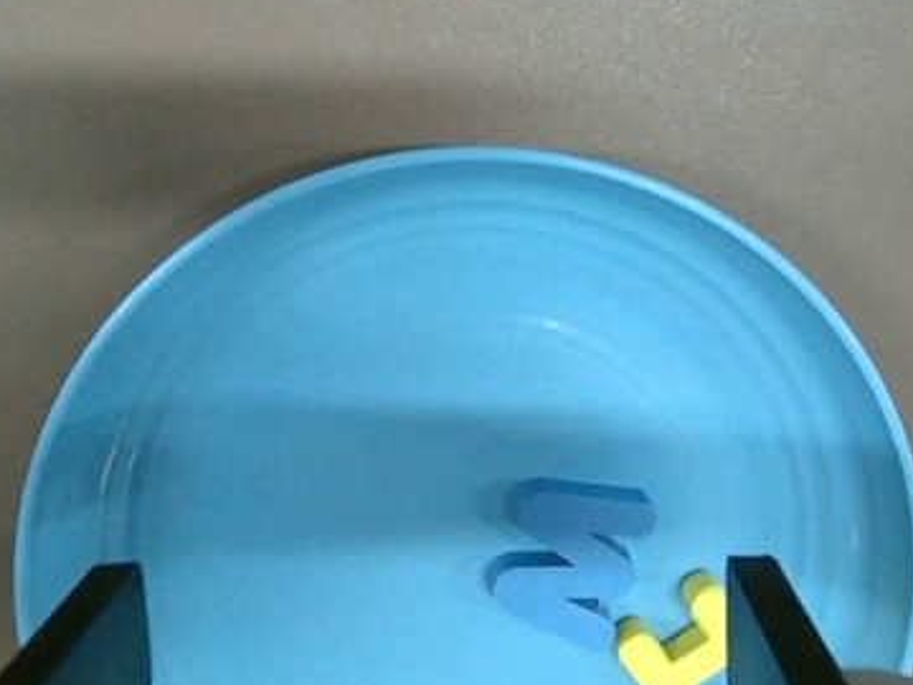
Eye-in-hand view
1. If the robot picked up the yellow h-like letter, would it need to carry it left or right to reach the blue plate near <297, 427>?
left
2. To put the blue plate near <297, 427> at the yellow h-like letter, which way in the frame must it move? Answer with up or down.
down
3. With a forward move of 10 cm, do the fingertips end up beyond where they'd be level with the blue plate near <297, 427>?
yes
